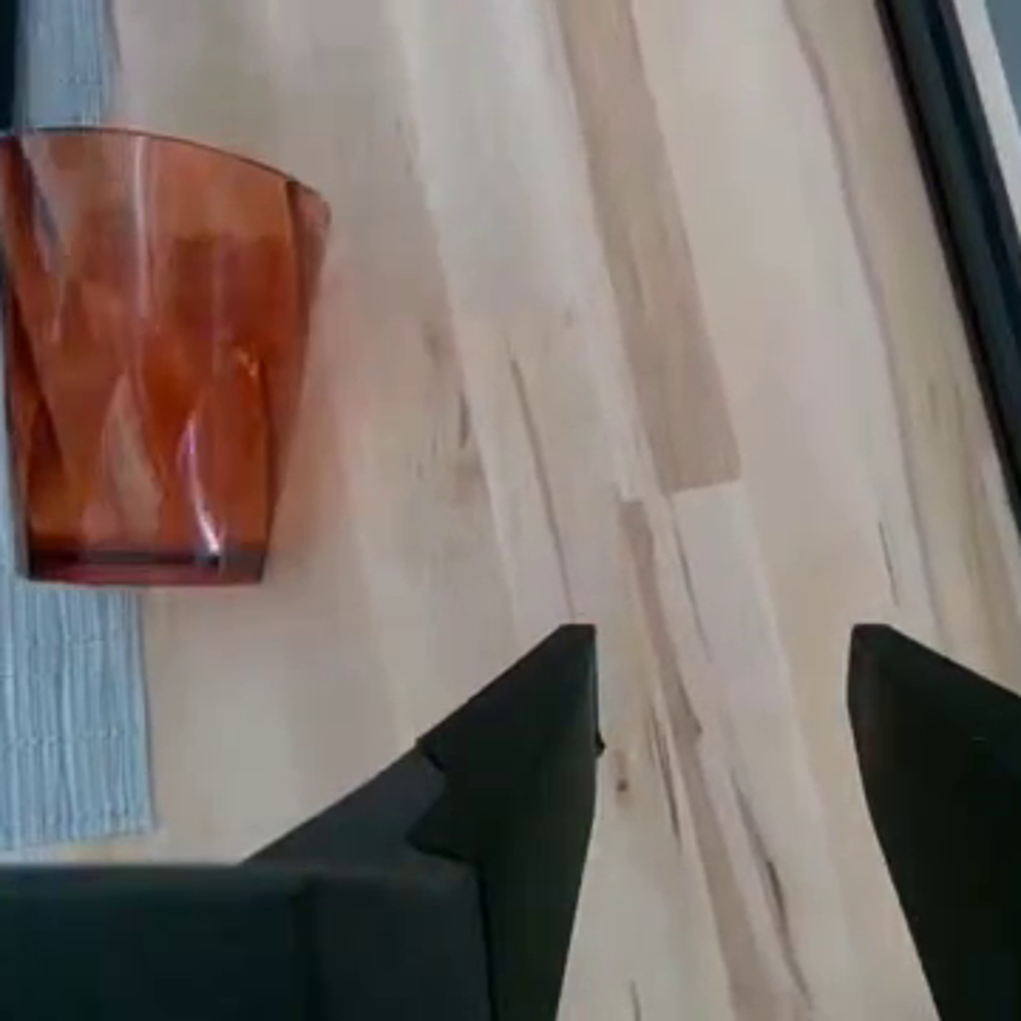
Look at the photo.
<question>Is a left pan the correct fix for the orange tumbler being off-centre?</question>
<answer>yes</answer>
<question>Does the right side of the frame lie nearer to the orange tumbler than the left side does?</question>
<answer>no</answer>
